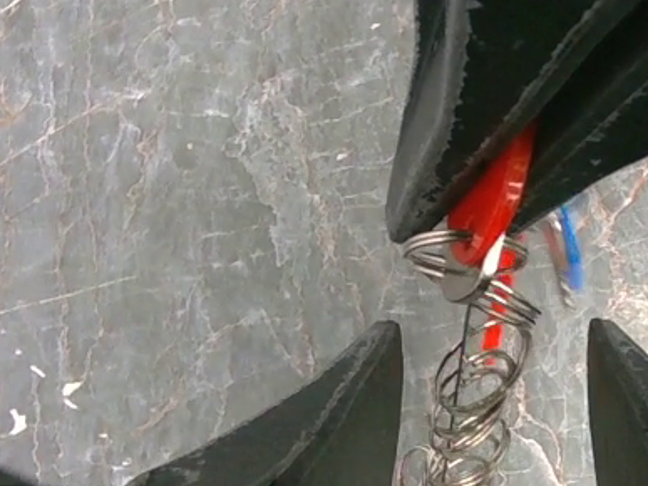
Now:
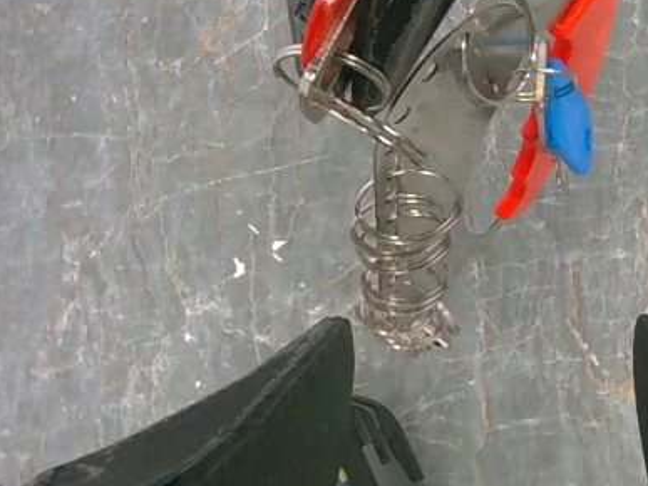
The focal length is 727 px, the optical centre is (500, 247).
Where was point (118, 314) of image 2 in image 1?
out of view
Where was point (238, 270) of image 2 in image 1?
[17, 425]
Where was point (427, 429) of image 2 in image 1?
out of view
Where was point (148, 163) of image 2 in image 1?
out of view
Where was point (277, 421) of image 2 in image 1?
on the gripper
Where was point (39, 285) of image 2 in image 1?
out of view
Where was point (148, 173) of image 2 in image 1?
out of view
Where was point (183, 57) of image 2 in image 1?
out of view
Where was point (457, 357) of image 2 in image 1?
out of view
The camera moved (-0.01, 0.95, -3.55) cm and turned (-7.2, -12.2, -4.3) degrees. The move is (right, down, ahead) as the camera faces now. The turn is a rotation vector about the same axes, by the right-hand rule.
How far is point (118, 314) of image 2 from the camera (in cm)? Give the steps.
In image 1: out of view, so can't triangulate
Estimated depth ≈ 39.9 cm
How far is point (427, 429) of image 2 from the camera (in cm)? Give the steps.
In image 1: out of view, so can't triangulate
Estimated depth ≈ 35.9 cm
